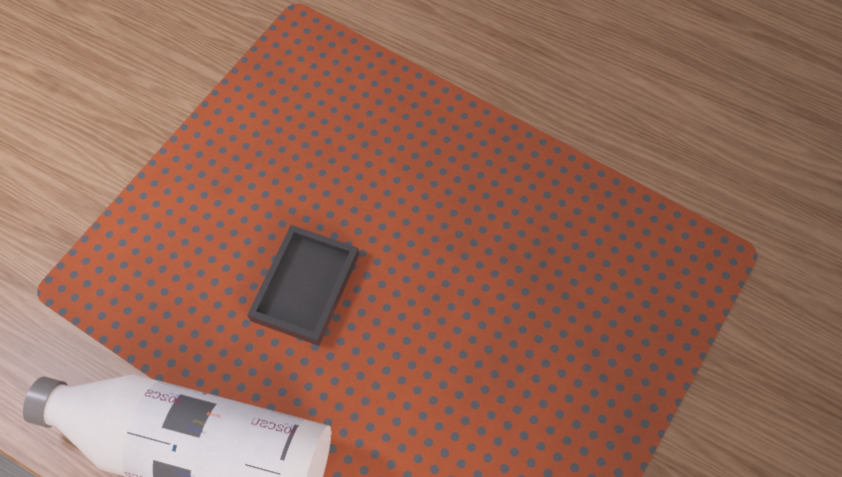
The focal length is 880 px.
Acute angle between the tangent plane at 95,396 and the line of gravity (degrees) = 59
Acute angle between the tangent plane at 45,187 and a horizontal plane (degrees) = 0
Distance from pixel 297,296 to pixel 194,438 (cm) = 13
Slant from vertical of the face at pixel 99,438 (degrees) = 58
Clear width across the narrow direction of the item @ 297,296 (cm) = 4
